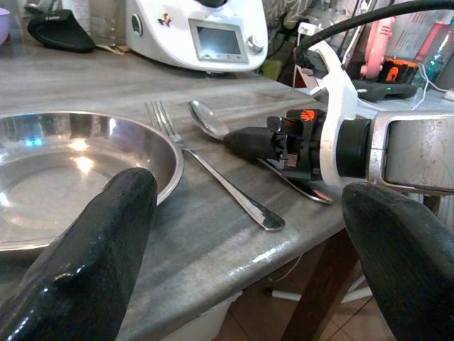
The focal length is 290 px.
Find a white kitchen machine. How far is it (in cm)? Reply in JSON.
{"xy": [210, 35], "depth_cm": 52.4}
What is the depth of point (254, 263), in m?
0.172
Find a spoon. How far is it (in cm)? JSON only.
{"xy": [211, 126], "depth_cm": 29.7}
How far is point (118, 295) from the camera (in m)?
0.070
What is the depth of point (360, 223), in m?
0.088
